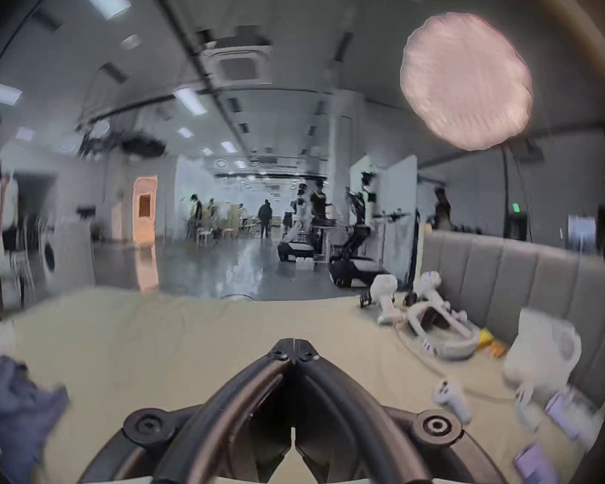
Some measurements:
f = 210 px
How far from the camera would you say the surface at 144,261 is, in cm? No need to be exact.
343 centimeters from the camera.
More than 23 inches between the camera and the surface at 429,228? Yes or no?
Yes.
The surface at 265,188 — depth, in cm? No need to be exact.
It's roughly 688 centimeters from the lens.
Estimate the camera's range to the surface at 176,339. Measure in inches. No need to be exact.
Roughly 21 inches from the viewpoint.
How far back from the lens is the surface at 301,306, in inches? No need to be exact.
The camera is 35 inches from the surface at 301,306.
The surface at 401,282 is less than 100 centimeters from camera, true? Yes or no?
No.
